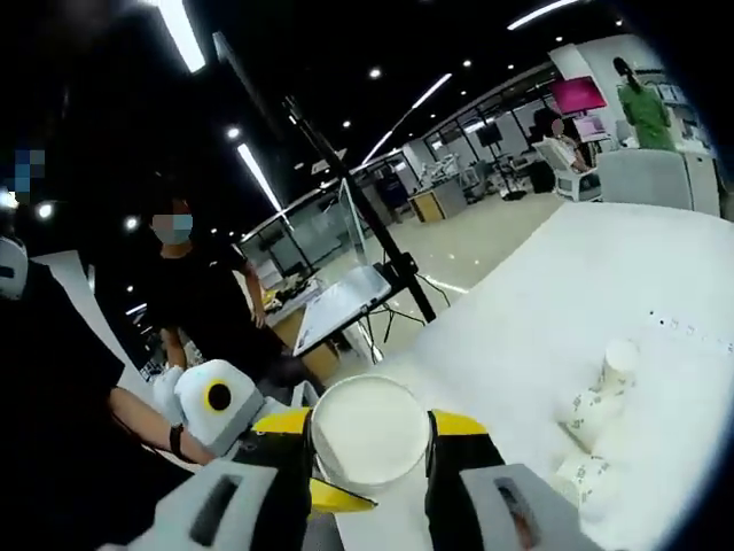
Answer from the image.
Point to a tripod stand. [390, 276]
